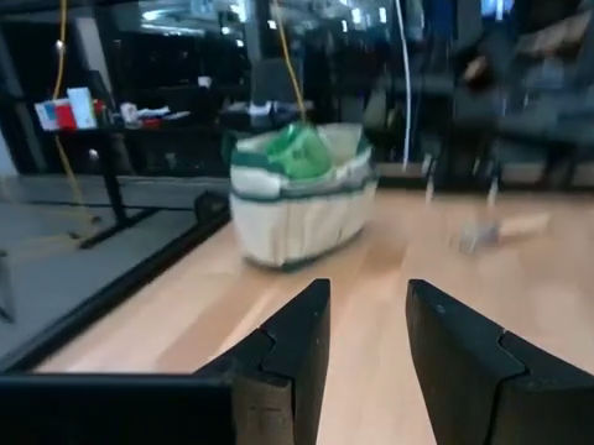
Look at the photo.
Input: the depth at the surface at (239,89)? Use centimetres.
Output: 284.9
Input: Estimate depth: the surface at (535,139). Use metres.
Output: 0.927
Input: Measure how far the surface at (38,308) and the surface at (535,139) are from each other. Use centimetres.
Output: 224.4
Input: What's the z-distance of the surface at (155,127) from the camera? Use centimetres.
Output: 237.0
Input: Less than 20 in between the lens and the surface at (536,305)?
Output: yes
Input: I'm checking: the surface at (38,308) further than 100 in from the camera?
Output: no
